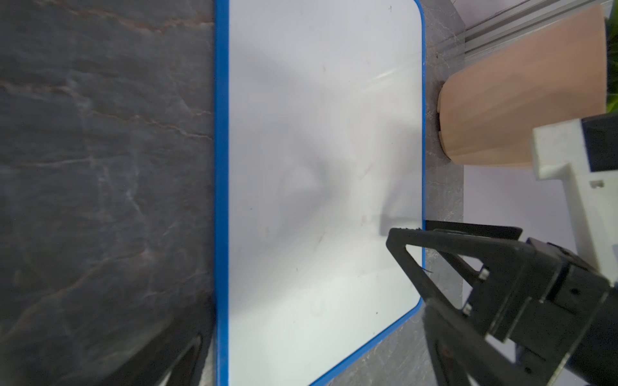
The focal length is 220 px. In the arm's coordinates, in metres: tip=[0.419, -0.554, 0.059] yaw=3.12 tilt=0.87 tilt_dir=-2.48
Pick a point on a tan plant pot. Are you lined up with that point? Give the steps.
Tan plant pot: at (501, 100)
Spot straight below the gripper: (274, 291)
Offset right in the picture ≈ 0.202 m
Offset up in the picture ≈ 0.131 m
Picture right, in the arm's axes = (cos(yaw), sin(yaw)) = (cos(3.12), sin(3.12)) = (-1.000, 0.022)
Picture up, in the arm's axes = (-sin(yaw), cos(yaw)) = (-0.022, -1.000)
Move = offset right × picture right + offset up × picture up = 0.202 × (-1.000, 0.022) + 0.131 × (-0.022, -1.000) = (-0.205, -0.127) m
New position = tip + move = (0.419, -0.554) + (-0.205, -0.127) = (0.214, -0.681) m
Length of the move = √((-0.205)² + (-0.127)²) = 0.241 m
Lined up (within 0.02 m)? 0.241 ≥ 0.02, so no
